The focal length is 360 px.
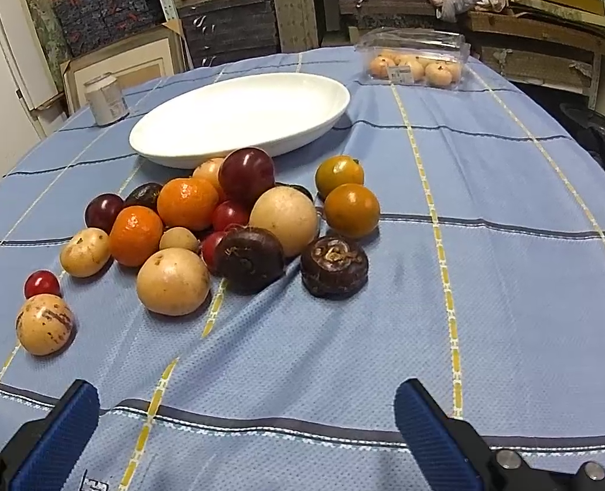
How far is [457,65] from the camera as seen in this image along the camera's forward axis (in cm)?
48.5

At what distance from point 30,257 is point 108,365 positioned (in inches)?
7.73

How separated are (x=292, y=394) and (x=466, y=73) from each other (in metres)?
0.596

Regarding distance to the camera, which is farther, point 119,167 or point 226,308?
point 119,167

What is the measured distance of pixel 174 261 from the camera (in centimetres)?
20.6

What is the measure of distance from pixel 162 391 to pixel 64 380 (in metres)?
0.086

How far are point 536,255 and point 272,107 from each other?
36.3 centimetres

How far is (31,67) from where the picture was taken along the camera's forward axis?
117.0cm

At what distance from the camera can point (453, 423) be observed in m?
0.081

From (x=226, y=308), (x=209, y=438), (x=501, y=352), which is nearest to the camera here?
(x=209, y=438)

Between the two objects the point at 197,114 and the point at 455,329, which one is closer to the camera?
the point at 455,329

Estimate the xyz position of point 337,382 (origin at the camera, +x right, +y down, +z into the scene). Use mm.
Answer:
(19, 70, 175)

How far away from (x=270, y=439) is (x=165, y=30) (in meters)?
1.583

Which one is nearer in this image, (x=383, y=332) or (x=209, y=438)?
(x=209, y=438)

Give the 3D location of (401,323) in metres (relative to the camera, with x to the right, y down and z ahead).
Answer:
(0.058, 0.044, 0.200)

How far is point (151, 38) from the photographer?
1264 mm

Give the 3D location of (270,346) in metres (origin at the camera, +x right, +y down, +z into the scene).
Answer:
(-0.017, 0.056, 0.196)

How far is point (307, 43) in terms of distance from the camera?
134.8 centimetres

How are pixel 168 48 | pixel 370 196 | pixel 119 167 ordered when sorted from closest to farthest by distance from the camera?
pixel 370 196 < pixel 119 167 < pixel 168 48

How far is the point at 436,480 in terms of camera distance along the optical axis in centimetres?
7.7

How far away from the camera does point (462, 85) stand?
1.612 feet

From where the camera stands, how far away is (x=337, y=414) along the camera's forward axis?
0.531ft

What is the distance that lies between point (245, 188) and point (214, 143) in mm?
178
